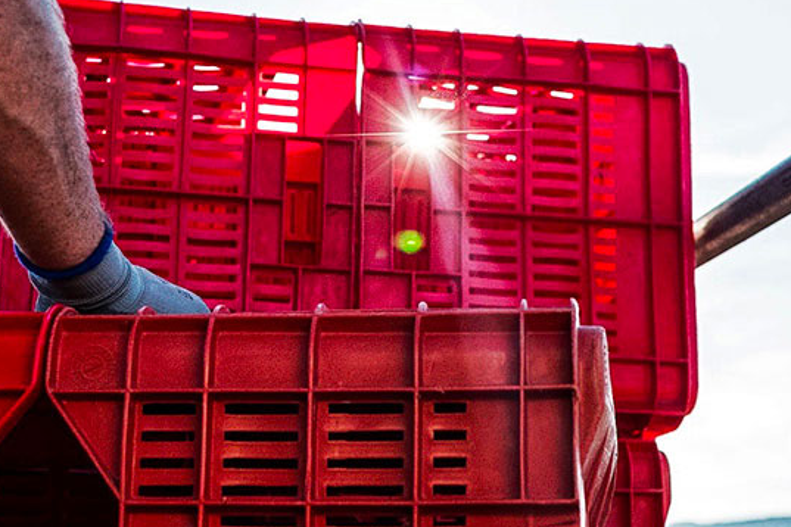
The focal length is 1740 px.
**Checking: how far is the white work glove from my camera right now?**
About 113.3 centimetres.

